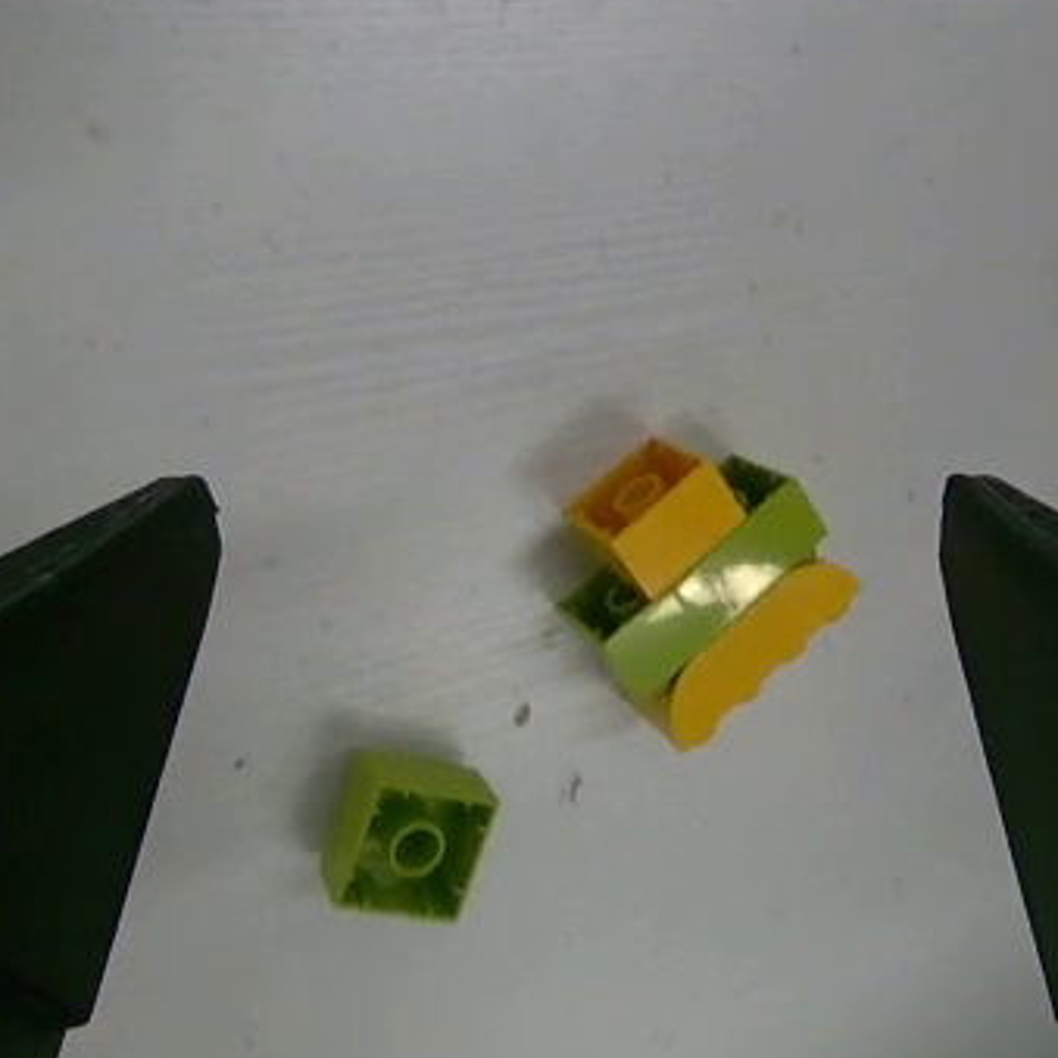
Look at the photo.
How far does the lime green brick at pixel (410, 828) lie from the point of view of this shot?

0.284 m

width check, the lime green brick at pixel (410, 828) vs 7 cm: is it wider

no

